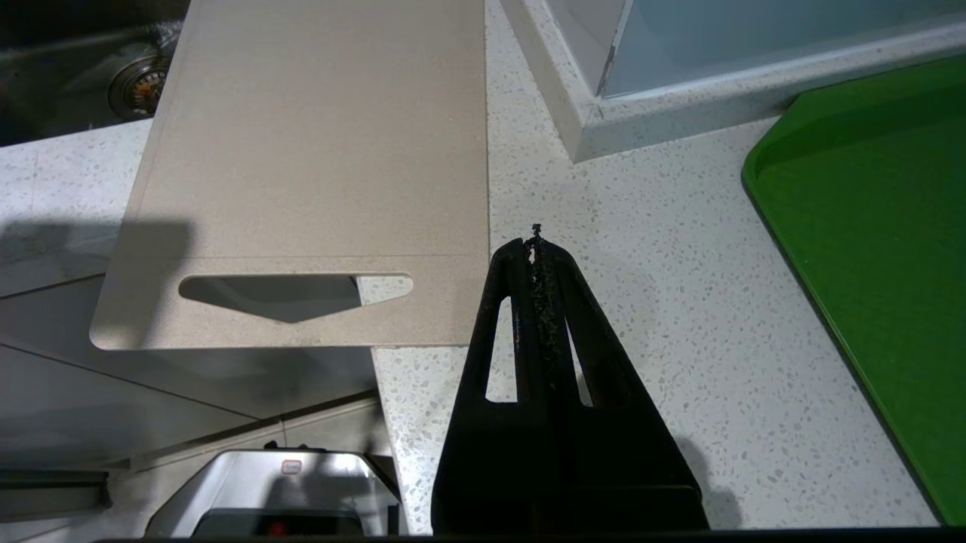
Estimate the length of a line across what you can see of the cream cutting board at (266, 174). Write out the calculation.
Real size ≈ 25.1 cm
Opposite edges: (137, 174), (486, 174)
Size in pixels = 486 - 137 = 349 px
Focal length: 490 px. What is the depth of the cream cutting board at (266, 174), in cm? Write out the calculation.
Depth = focal length * real size / size in pixels = 490 * 25.1 / 349 = 35.2 cm
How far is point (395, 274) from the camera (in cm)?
32.2
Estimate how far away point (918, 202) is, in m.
0.353
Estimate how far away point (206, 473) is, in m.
0.866
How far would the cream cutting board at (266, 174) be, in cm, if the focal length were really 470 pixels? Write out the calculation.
Depth = focal length * real size / size in pixels = 470 * 25.1 / 349 = 33.8 cm
